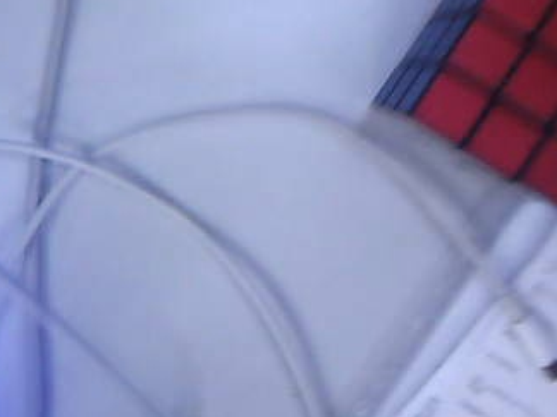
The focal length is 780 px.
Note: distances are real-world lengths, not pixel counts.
[INFO] the spot at pixel (483, 114)–the spot at pixel (446, 287) distance: 0.086 m.
[INFO] closer one (the spot at pixel (483, 114), the spot at pixel (116, 284)): The spot at pixel (483, 114).
[INFO] distance camera to the spot at pixel (451, 172): 0.296 m.
[INFO] the spot at pixel (234, 2) range from camera: 0.283 m.
[INFO] the spot at pixel (325, 21) depth estimate: 0.286 m.
[INFO] distance camera to the spot at pixel (446, 287): 0.300 m.
